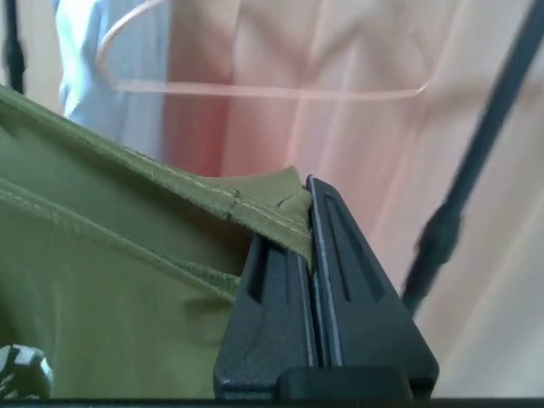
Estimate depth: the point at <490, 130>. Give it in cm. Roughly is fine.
approximately 29 cm
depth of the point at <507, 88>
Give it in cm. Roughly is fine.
approximately 27 cm
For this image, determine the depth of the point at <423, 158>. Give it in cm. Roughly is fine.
approximately 49 cm
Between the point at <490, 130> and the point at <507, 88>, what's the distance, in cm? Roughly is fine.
approximately 3 cm
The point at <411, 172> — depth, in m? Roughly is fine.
approximately 0.50 m
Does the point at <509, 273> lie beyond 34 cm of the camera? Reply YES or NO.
YES
